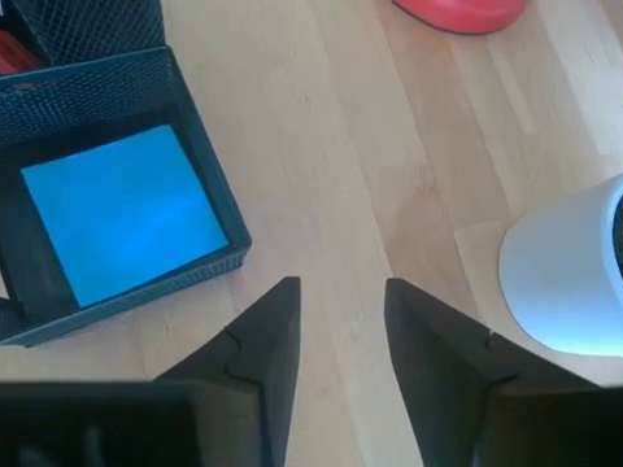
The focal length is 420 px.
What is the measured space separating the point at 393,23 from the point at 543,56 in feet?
0.410

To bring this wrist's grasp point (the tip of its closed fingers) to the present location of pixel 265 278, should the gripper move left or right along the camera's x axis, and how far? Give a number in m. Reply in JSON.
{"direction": "left", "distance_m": 0.035}

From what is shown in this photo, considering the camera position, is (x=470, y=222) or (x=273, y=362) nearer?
(x=273, y=362)

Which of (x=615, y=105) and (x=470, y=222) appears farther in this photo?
(x=615, y=105)

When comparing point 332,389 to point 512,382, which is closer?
point 512,382

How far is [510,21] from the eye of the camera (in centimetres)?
31.6

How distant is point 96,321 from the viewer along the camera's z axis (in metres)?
0.197

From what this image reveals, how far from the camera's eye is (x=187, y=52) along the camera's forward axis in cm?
25.3

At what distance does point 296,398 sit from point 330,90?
18.7 centimetres

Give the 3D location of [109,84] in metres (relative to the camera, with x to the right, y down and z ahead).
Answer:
(-0.093, -0.068, 0.192)

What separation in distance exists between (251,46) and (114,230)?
5.60 inches

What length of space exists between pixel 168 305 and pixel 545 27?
0.350 meters

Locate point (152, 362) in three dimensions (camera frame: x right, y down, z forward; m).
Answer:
(-0.078, 0.064, 0.206)

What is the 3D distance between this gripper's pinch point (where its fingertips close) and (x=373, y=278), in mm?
139

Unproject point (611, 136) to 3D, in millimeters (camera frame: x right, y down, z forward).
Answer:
(230, -74, 322)

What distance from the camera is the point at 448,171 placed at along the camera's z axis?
27.7 centimetres

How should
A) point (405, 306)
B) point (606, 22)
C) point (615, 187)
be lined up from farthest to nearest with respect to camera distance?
point (606, 22), point (615, 187), point (405, 306)

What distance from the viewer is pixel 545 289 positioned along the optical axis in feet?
0.765

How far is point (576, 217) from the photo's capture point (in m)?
0.220

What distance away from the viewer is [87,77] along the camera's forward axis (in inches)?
7.04

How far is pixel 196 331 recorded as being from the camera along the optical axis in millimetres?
215

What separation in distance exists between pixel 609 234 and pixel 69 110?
0.261m

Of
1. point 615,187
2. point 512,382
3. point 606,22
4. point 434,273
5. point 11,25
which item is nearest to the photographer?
point 512,382

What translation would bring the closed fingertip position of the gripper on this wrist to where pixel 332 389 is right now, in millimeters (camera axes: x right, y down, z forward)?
(2, 65, 115)

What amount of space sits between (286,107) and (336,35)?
0.223 ft

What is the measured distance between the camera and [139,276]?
209 millimetres

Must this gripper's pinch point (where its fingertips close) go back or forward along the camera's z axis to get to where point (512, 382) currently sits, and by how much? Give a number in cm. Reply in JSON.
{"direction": "back", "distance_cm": 4.9}
